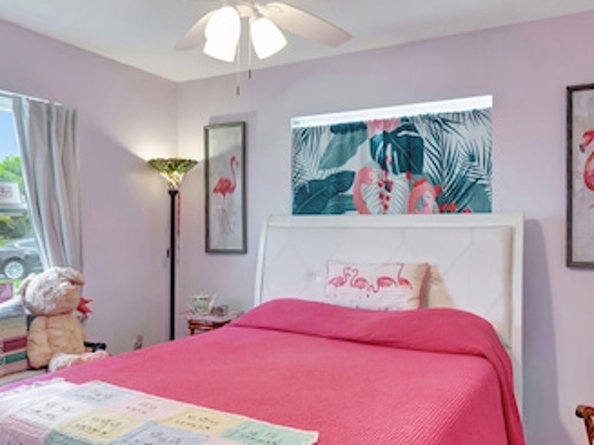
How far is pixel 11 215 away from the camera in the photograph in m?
3.23

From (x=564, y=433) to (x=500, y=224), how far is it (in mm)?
1221

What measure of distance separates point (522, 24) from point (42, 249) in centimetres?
310

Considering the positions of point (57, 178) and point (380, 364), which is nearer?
point (380, 364)

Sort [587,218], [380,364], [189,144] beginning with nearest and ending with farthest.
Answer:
[380,364] → [587,218] → [189,144]

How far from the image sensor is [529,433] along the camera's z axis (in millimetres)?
2998

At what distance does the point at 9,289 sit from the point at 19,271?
12 cm

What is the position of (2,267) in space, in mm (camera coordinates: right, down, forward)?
(-1785, 281, 3165)

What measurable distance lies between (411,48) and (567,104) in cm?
98

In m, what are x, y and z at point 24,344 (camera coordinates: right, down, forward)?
(-1.49, 0.67, 2.82)

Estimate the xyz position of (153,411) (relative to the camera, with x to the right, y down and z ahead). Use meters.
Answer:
(-0.44, 0.58, 1.57)

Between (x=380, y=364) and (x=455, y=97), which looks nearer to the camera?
(x=380, y=364)

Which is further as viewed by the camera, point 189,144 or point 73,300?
point 189,144

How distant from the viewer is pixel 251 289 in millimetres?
3943

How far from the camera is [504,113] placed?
10.4 feet

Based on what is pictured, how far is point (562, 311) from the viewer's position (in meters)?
2.95

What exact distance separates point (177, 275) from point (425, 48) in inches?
96.3

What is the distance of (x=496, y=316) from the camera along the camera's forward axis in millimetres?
2834

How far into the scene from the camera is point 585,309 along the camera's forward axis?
2903 millimetres

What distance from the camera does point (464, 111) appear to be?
3308mm

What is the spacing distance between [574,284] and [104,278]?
9.62ft

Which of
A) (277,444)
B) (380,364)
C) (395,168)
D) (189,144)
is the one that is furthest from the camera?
(189,144)

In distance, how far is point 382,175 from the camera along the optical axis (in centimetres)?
349
